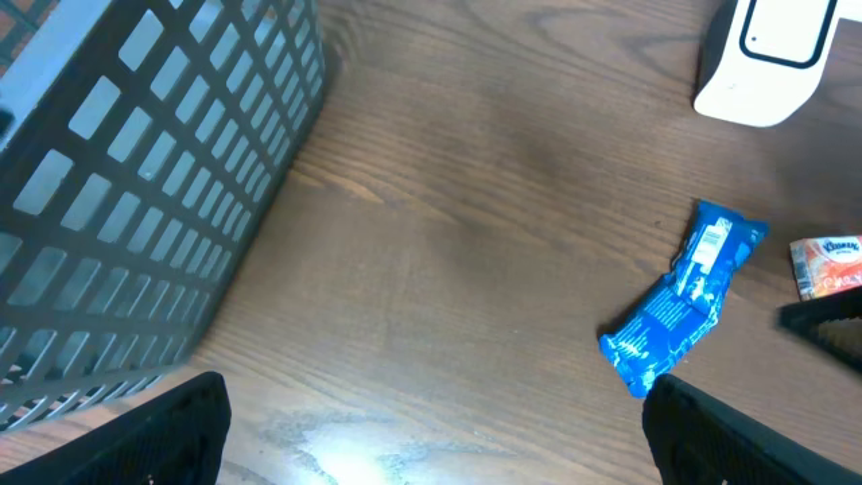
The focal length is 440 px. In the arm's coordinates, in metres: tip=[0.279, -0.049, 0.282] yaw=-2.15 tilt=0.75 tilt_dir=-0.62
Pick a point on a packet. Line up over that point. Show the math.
Packet: at (678, 311)
Spot straight below the gripper: (420, 380)
Gap right in the picture ~ 0.217 m
Gap up in the picture ~ 0.057 m
Picture right, in the arm's axes = (cos(yaw), sin(yaw)) = (cos(-2.15), sin(-2.15)) = (-0.547, -0.837)
Picture up, in the arm's axes = (-sin(yaw), cos(yaw)) = (0.837, -0.547)
Move = gap right * picture right + gap up * picture up = 0.217 * (-0.547, -0.837) + 0.057 * (0.837, -0.547) = (-0.071, -0.213) m
Goal = tip + move = (0.279, -0.049) + (-0.071, -0.213) = (0.208, -0.262) m
Length of the move = sqrt((-0.071)**2 + (-0.213)**2) = 0.225 m
Lined up before moving (within 0.02 m)? 0.225 >= 0.02, so no
